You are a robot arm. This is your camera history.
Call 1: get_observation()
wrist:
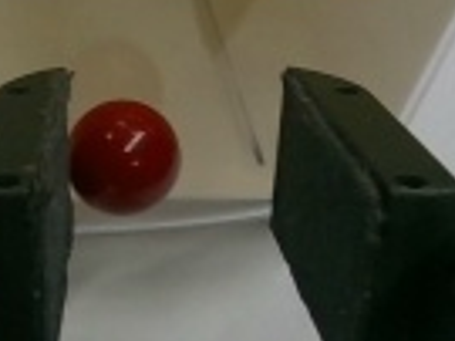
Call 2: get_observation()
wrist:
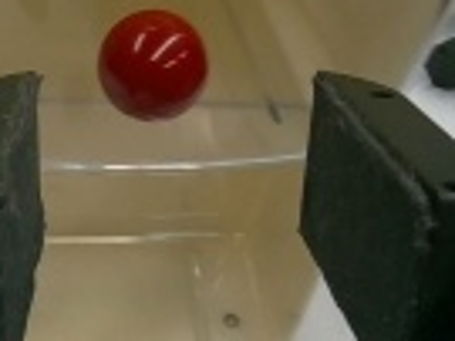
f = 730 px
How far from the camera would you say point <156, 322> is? approximately 22.4 cm
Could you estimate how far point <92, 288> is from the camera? approximately 22.6 cm
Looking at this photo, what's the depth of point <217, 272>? approximately 24.1 cm
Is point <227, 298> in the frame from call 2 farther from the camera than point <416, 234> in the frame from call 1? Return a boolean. true
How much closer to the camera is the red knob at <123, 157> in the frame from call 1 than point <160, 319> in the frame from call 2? 11.6 cm
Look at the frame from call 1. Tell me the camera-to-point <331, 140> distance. approximately 9.2 cm
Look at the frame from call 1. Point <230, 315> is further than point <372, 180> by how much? approximately 7.5 cm
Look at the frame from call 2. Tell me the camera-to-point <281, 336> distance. approximately 22.6 cm
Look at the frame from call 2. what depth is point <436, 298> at approximately 8.4 cm
